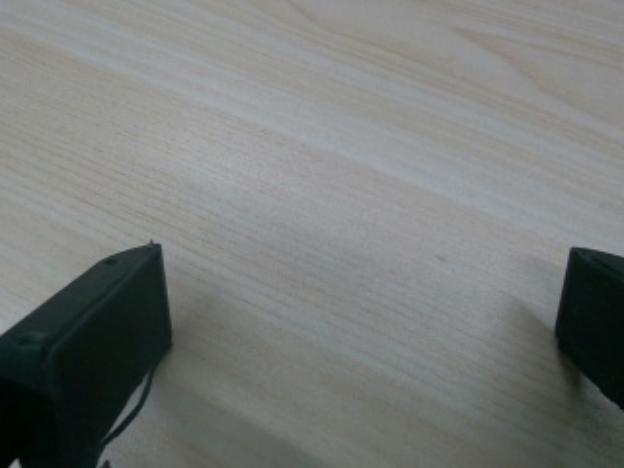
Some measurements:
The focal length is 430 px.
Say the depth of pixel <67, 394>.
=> approximately 2.3 inches
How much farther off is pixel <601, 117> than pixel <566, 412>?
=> approximately 1.5 inches
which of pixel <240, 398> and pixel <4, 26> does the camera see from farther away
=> pixel <4, 26>
